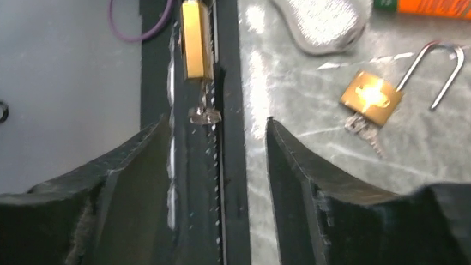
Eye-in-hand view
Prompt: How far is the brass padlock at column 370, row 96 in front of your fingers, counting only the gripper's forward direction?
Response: 16.0 centimeters or so.

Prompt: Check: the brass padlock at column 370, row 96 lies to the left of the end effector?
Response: Nope

